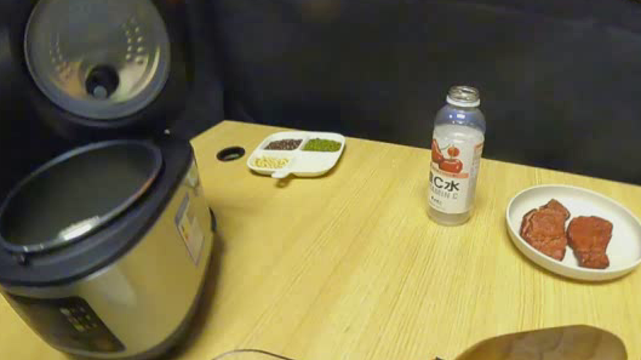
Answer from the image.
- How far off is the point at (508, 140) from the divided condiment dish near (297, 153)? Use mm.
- The 3D distance between the divided condiment dish near (297, 153) and the point at (508, 140) comes to 388 millimeters.
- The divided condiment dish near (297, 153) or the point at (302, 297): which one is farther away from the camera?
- When the divided condiment dish near (297, 153) and the point at (302, 297) are compared by camera distance, the farther is the divided condiment dish near (297, 153).
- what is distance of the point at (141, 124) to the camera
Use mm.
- The depth of the point at (141, 124) is 386 millimeters.
